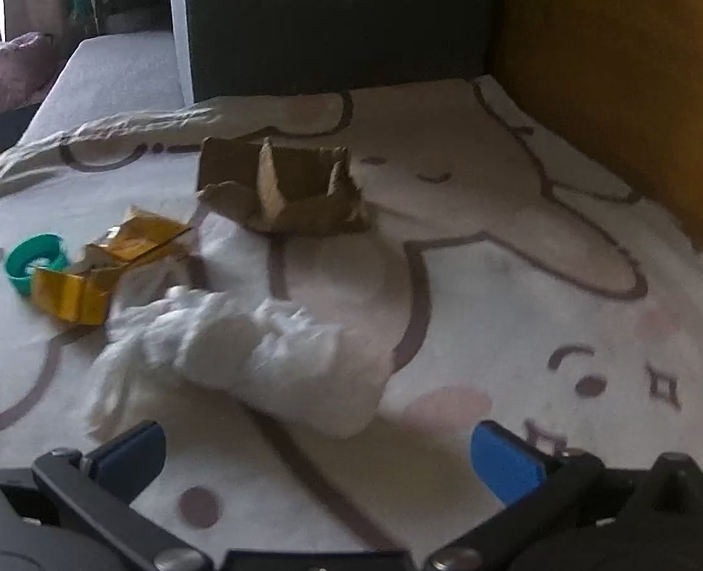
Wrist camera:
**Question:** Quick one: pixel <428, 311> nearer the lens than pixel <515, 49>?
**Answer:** yes

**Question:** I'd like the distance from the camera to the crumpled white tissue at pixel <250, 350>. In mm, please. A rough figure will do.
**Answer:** roughly 199 millimeters

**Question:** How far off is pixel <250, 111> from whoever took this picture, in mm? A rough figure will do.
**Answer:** roughly 448 millimeters

